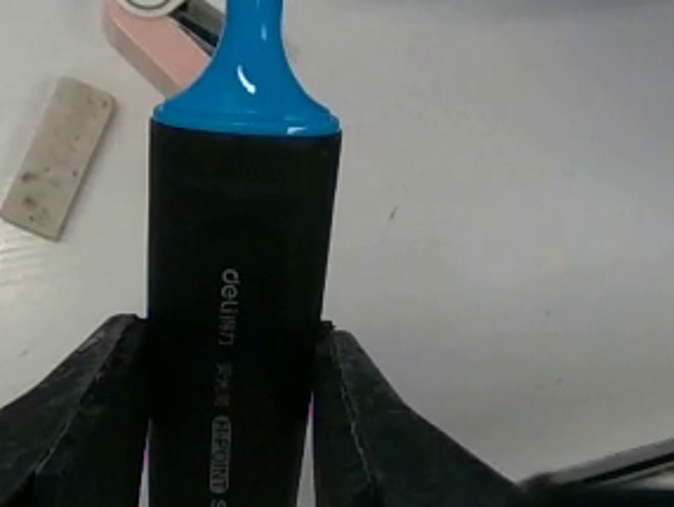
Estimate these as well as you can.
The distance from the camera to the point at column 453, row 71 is 36.8 centimeters.
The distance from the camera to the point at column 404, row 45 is 36.2 centimeters.
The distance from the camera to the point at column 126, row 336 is 13.5 centimeters.
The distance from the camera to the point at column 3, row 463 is 8.6 centimeters.
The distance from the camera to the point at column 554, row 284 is 37.3 centimeters.
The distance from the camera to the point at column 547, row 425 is 36.8 centimeters.
